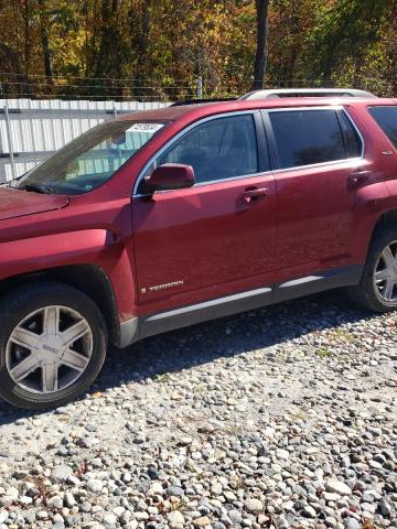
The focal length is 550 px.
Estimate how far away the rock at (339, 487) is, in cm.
266.8
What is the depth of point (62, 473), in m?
2.85
